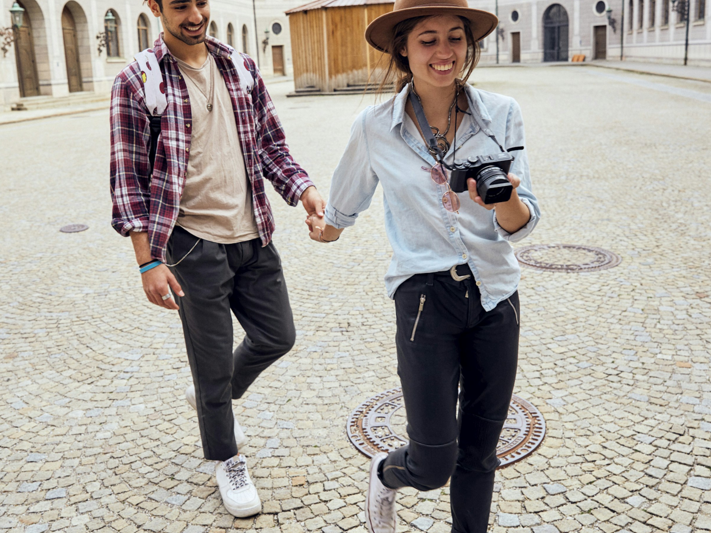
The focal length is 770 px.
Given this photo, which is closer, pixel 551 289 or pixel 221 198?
pixel 221 198

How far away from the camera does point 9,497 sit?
3.07m

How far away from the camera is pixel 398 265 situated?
230 centimetres

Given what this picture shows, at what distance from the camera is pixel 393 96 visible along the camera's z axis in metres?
2.43

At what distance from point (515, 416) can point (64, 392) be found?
2.29 meters

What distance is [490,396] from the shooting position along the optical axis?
2.28 m

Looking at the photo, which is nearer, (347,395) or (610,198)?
(347,395)

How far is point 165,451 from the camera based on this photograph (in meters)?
3.41

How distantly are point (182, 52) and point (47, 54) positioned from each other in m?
29.3

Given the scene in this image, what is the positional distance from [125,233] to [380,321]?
244cm

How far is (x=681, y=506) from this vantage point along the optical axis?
9.28 feet

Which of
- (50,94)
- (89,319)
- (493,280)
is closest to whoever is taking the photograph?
(493,280)

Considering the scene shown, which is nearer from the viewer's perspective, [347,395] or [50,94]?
[347,395]

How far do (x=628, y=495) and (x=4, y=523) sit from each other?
2314 mm

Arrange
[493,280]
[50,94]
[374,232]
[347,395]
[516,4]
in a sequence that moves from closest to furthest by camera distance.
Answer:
[493,280]
[347,395]
[374,232]
[50,94]
[516,4]

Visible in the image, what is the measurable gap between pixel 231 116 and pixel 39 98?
91.8 ft

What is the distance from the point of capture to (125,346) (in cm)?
466

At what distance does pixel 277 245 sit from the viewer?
6949mm

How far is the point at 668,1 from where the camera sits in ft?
131

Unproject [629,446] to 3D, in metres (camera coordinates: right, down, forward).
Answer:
(1.15, 0.75, 3.27)

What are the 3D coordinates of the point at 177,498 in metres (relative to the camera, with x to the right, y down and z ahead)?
(-0.70, 0.90, 3.05)

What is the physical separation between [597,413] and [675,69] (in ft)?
107

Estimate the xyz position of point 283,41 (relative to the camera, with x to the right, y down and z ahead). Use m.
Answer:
(-5.06, -15.91, 53.76)
